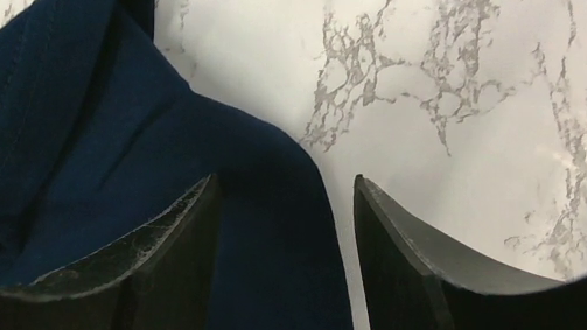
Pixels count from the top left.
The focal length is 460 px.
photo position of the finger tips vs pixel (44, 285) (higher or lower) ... Higher
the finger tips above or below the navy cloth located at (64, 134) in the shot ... Below
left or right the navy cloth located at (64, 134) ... Left
